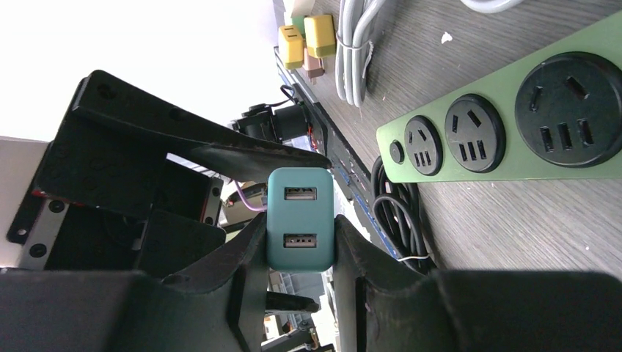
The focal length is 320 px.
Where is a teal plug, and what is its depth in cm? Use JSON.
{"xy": [301, 219], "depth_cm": 11.8}
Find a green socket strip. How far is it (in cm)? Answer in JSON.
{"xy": [521, 165], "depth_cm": 12.3}
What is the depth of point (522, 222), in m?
0.172
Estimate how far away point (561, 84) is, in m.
0.097
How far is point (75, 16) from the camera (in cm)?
65.5
